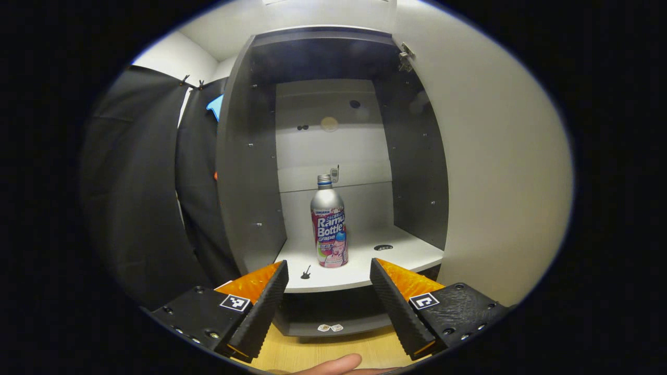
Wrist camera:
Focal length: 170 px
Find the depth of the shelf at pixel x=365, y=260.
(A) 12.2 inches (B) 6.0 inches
(A)
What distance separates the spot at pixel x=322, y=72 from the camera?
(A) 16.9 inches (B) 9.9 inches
(A)
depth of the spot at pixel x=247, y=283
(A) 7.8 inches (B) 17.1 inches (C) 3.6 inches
(C)
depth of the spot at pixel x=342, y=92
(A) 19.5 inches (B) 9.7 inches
(A)
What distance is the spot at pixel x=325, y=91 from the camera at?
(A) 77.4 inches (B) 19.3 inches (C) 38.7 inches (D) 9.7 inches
(B)
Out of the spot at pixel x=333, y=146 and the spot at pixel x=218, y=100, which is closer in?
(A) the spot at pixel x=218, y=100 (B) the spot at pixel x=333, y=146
(B)
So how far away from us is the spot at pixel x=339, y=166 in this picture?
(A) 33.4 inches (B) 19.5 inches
(B)
